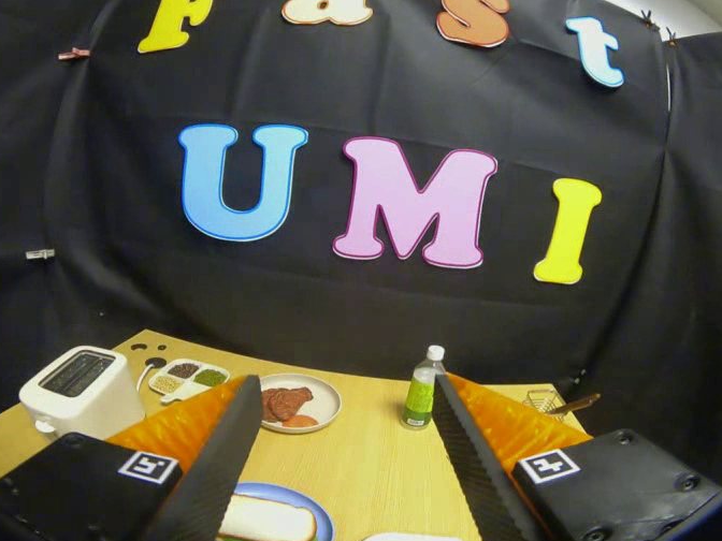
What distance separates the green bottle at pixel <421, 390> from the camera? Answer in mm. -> 582 millimetres
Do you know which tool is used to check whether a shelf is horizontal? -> A spirit level
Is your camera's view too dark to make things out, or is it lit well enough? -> Lit well enough
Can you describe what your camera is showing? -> My gripper's two fingers reach over a light wooden table with a toaster, food on plates and a bottle, in front of a black cloth decorated with large colorful letters.
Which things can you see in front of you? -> I can see a toaster, a bottle, plates of food, a sectioned tray, a wire basket, and colorful letters on a black cloth.
